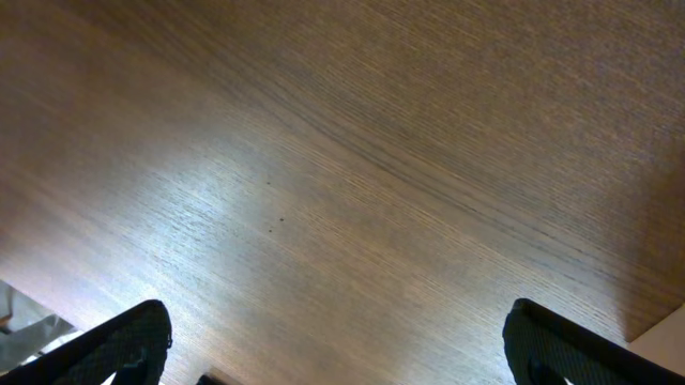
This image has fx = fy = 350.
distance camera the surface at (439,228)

26.0 cm.

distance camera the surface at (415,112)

23.7 cm.

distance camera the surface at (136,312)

8.1 cm.

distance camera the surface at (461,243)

25.9 cm.

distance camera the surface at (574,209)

22.9 cm.

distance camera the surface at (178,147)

30.3 cm.

